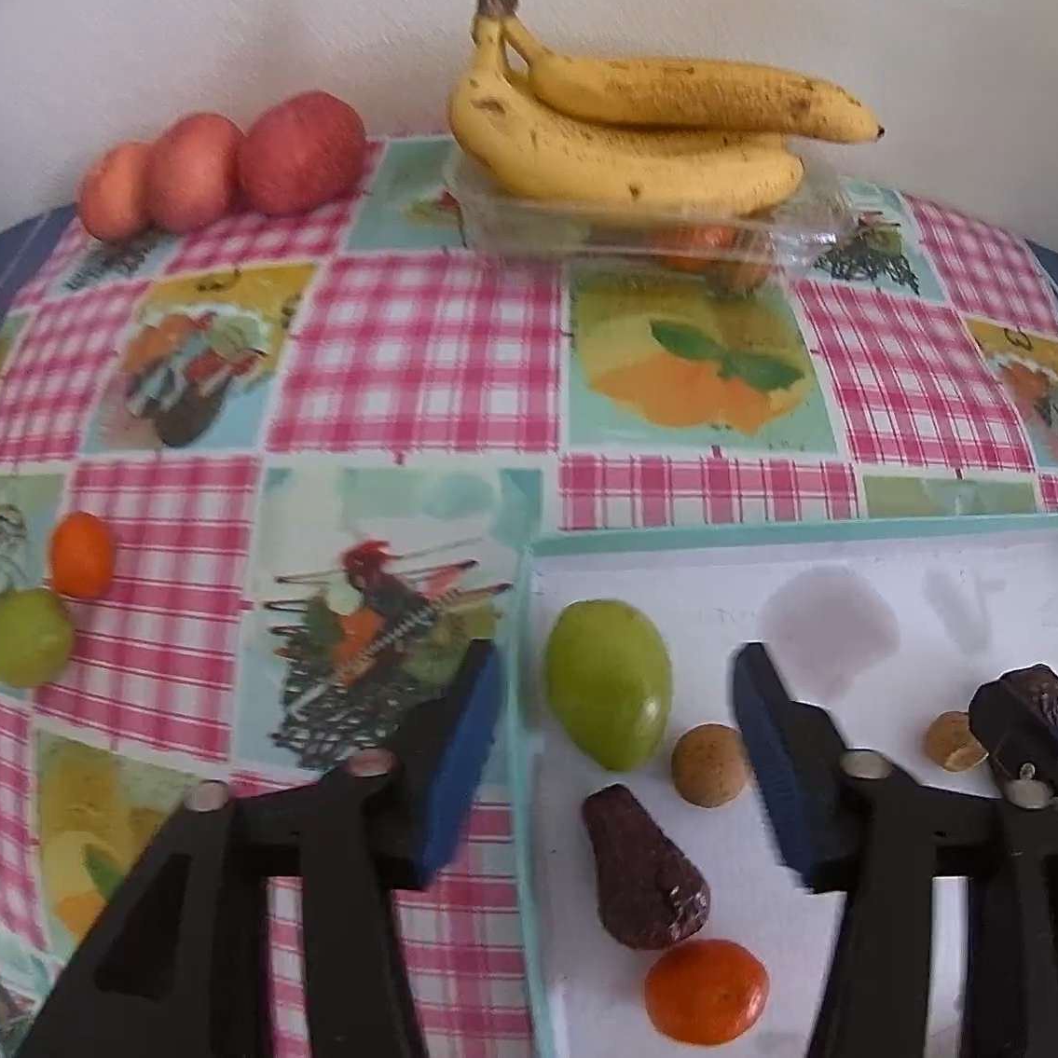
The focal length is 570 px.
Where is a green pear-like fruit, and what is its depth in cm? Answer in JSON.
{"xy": [607, 681], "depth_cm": 15.3}
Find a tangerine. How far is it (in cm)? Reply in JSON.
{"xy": [707, 991], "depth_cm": 11.8}
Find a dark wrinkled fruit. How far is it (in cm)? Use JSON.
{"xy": [644, 872], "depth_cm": 13.5}
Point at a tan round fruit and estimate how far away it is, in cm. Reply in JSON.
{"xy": [709, 765], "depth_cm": 15.6}
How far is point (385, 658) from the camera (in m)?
0.181
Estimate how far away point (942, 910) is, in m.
0.154
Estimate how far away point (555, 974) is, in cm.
13.8
